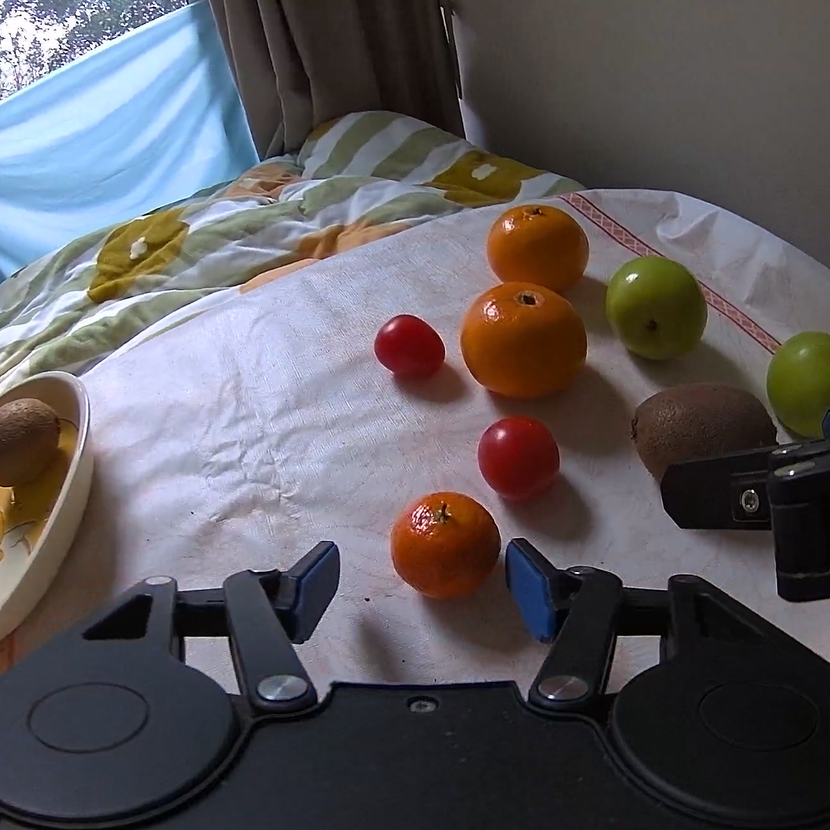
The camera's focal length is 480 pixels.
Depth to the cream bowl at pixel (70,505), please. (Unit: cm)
The cream bowl at pixel (70,505) is at a depth of 18.0 centimeters.
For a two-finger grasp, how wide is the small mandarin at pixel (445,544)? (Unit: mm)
Edge to edge, the small mandarin at pixel (445,544) spans 33 millimeters.
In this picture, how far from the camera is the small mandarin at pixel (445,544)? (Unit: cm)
The camera sees the small mandarin at pixel (445,544) at a depth of 13.6 centimeters.
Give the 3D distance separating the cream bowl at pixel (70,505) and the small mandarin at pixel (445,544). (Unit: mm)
A straight line from the cream bowl at pixel (70,505) to the small mandarin at pixel (445,544) would be 179 millimeters long.
